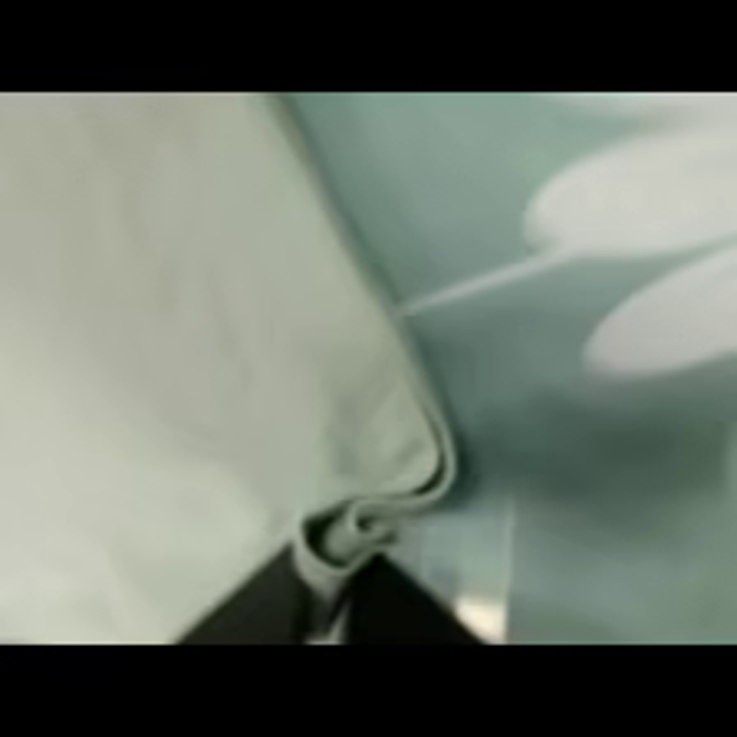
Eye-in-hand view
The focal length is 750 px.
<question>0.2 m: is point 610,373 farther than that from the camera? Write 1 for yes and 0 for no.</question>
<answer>0</answer>
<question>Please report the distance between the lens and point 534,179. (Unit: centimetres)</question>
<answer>11.5 cm</answer>
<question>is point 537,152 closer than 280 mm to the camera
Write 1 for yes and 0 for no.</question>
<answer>1</answer>
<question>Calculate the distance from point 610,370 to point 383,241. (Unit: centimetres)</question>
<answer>4.6 cm</answer>
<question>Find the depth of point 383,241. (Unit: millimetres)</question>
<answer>137 mm</answer>
